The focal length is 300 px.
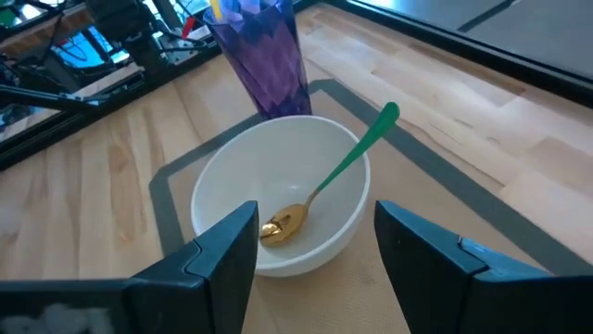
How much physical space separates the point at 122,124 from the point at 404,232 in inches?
22.01

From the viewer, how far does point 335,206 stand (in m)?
0.264

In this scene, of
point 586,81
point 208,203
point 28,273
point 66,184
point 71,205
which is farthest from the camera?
point 66,184

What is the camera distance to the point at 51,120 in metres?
0.567

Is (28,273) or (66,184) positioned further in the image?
(66,184)

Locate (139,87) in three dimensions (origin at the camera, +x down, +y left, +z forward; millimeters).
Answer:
(-144, 293, 564)

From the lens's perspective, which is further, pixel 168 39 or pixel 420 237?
pixel 168 39

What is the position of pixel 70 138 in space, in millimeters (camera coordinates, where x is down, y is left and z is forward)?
(-46, 411, 546)

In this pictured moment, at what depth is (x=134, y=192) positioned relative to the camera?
39.8 centimetres

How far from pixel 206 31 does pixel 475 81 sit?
1.705 ft

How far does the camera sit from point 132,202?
1.264 ft

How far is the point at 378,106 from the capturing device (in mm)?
376

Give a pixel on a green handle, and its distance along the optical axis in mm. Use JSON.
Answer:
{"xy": [357, 152], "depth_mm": 236}

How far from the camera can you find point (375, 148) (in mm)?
333

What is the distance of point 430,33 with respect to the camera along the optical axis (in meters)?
0.421

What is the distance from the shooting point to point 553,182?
9.98 inches

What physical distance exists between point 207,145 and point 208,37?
302 millimetres
